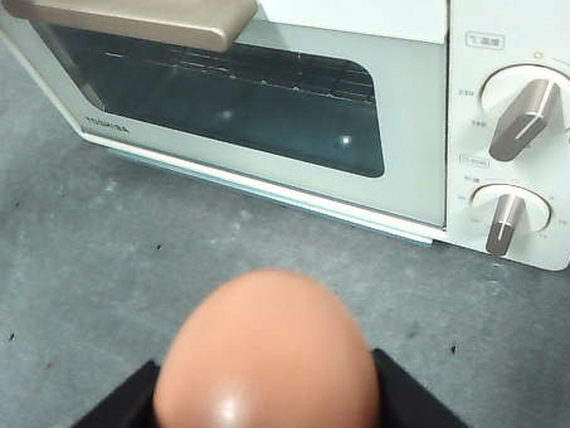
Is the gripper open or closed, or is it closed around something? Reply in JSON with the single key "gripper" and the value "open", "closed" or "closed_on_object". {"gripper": "closed_on_object"}
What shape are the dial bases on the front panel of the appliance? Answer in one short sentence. The dial bases are round.
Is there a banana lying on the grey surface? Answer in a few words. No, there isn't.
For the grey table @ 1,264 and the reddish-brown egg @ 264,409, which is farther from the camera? The grey table
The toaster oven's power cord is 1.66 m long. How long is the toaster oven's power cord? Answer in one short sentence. The toaster oven's power cord is 1.66 m long.
